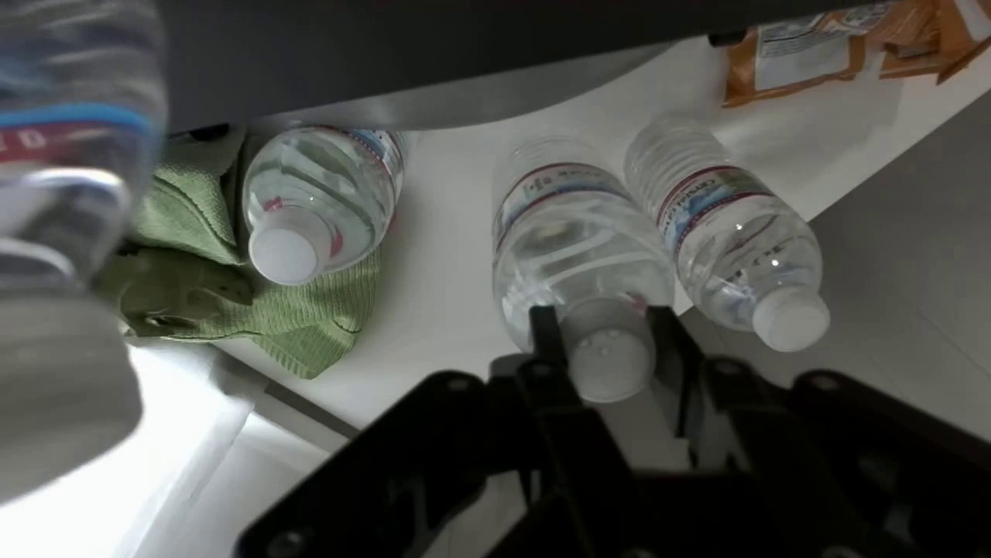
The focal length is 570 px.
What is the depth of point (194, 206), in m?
0.324
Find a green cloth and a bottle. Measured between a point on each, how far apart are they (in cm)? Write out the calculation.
Green cloth: at (304, 320), depth ≈ 39.8 cm
Bottle: at (741, 246), depth ≈ 25.1 cm
Gap in the image plane ≈ 24.7 cm
Depth gap = 39.8 - 25.1 = 14.7 cm
Distance = sqrt(gap in the image plane^2 + depth gap^2) = sqrt(24.7^2 + 14.7^2) = 28.7 cm
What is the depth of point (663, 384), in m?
0.150
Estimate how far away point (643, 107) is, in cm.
36.5
